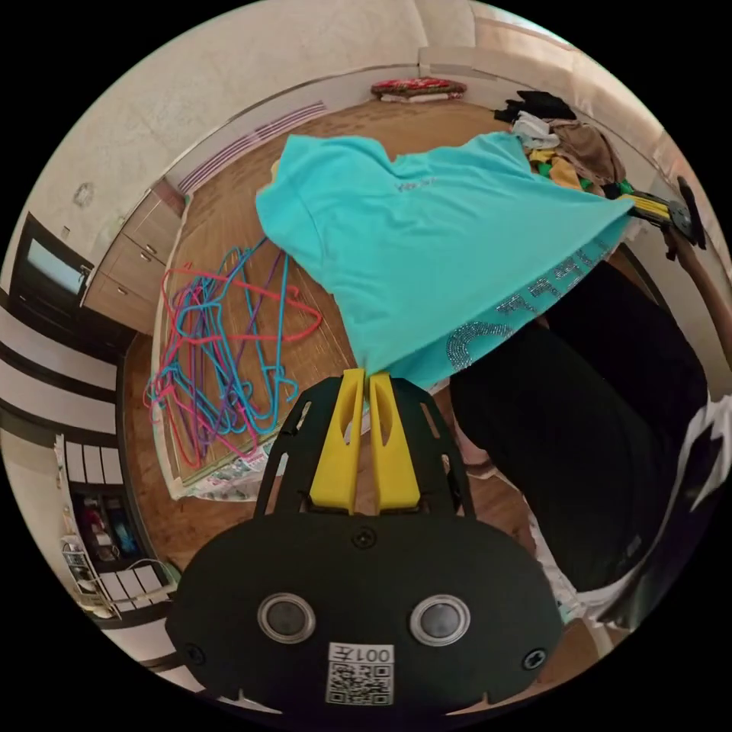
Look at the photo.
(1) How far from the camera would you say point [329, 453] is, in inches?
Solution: 3.0 in
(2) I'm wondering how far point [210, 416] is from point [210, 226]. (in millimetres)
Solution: 770 mm
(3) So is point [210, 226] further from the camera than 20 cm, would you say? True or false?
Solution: true
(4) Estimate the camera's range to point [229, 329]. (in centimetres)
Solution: 36.0 cm
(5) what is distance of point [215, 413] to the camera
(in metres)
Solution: 0.312 m
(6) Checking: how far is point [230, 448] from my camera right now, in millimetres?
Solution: 300 mm
